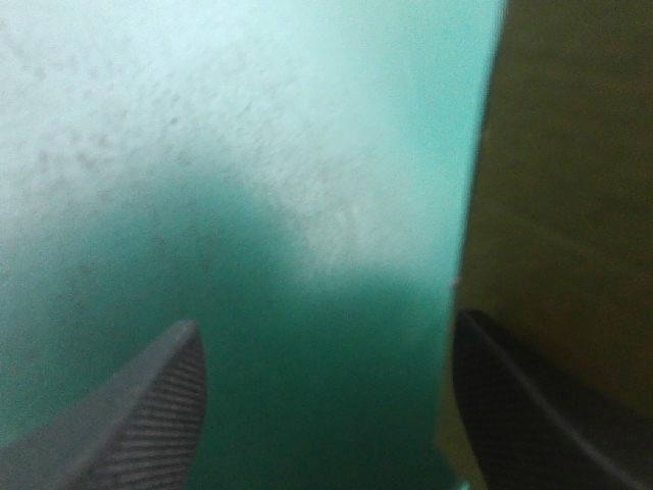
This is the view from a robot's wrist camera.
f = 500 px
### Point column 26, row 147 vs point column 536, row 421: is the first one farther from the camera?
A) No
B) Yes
B) Yes

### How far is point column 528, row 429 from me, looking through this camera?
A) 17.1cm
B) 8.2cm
B) 8.2cm

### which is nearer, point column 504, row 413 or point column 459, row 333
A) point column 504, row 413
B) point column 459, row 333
A) point column 504, row 413

